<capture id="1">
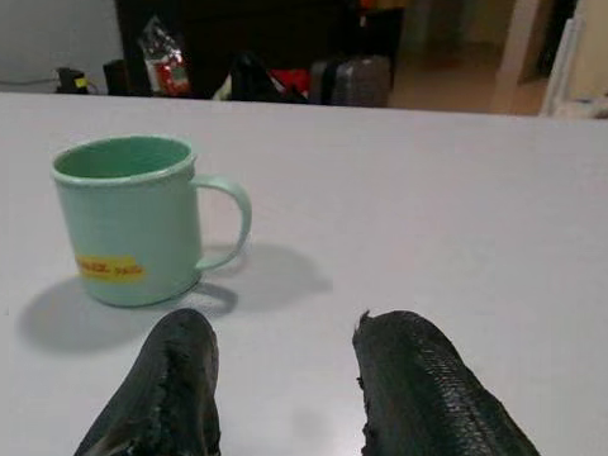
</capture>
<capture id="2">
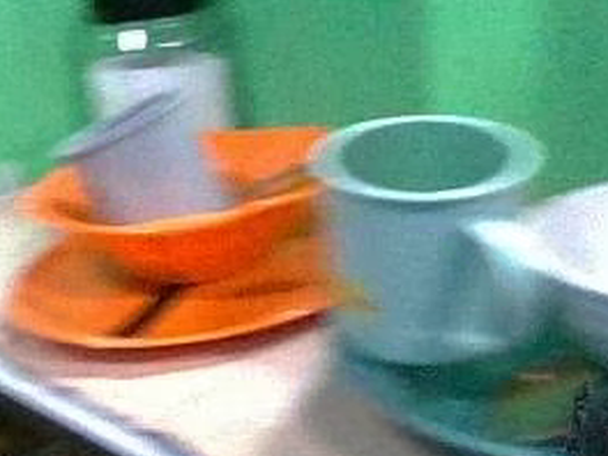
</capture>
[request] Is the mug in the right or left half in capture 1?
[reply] Left.
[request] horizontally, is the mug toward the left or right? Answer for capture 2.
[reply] Right.
